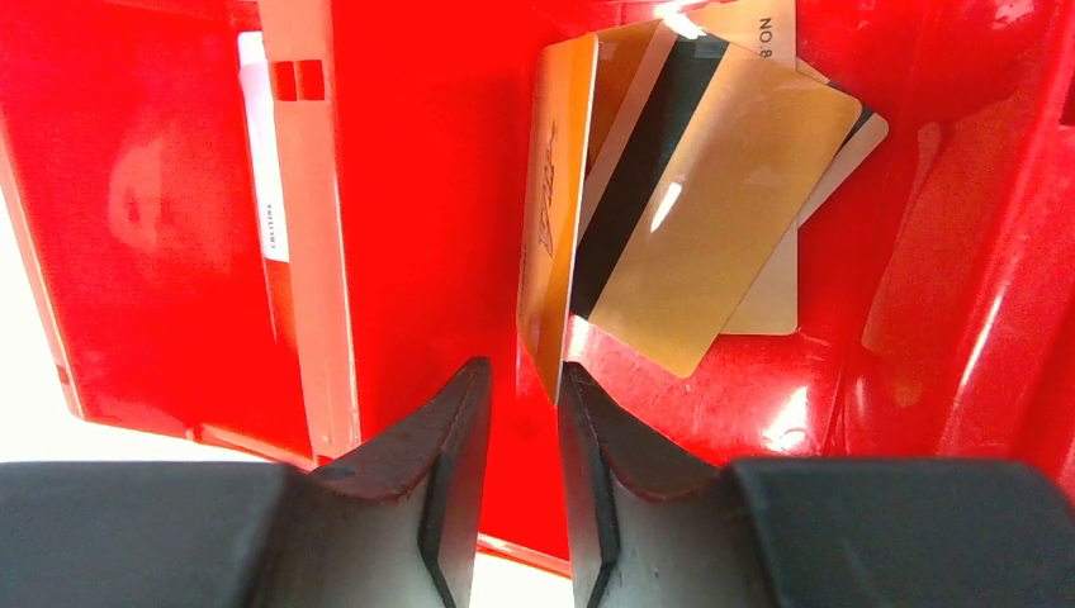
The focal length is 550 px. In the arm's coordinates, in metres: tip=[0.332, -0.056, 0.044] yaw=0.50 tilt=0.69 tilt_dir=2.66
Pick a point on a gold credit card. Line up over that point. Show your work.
Gold credit card: at (744, 126)
Spot straight below the gripper: (569, 327)
Error right in the image: about 0.047 m
Error up in the image: about 0.063 m
Image right, in the arm's axes = (cos(yaw), sin(yaw)) = (cos(0.50), sin(0.50)) = (0.878, 0.479)
Image up, in the arm's axes = (-sin(yaw), cos(yaw)) = (-0.479, 0.878)
Move = error right * image right + error up * image up = 0.047 * (0.878, 0.479) + 0.063 * (-0.479, 0.878) = (0.011, 0.078) m
Goal = tip + move = (0.332, -0.056) + (0.011, 0.078) = (0.343, 0.022) m
Distance to move = sqrt(0.011^2 + 0.078^2) = 0.079 m
Already lined up (within 0.02 m)? 0.079 >= 0.02, so no
